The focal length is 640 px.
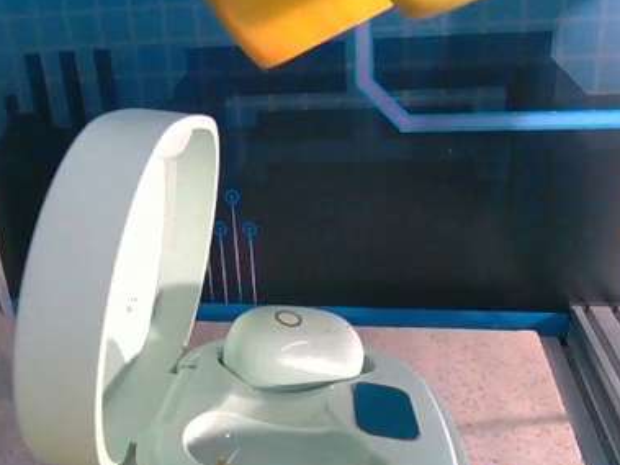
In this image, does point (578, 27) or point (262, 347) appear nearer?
point (262, 347)

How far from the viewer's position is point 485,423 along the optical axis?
51.8cm

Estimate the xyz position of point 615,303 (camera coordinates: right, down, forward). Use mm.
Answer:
(343, 81, 716)

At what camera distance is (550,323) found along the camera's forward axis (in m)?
0.718

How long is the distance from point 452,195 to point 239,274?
0.268 metres

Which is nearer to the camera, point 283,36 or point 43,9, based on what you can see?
point 283,36

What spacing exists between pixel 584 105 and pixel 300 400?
65.5cm

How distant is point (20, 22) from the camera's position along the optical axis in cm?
72.2

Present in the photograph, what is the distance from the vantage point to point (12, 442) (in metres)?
0.516

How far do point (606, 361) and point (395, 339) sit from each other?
0.666ft

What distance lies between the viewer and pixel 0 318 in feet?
2.481

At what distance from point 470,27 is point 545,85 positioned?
0.318ft

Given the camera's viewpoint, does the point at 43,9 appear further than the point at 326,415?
Yes

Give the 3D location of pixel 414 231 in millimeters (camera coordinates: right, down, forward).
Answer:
(118, 0, 726)

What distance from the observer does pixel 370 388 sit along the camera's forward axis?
9.1cm

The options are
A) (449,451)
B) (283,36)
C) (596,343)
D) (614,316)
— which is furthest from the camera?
(614,316)

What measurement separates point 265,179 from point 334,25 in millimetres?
626

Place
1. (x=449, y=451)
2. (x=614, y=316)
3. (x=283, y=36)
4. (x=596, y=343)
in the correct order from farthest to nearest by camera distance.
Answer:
(x=614, y=316) → (x=596, y=343) → (x=283, y=36) → (x=449, y=451)

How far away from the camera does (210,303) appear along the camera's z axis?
792 mm

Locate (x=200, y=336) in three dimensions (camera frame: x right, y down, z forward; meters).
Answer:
(-0.120, 0.114, 0.690)

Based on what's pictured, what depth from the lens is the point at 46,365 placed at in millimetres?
69

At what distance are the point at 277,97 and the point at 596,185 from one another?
0.352 meters

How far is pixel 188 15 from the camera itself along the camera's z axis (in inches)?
27.31
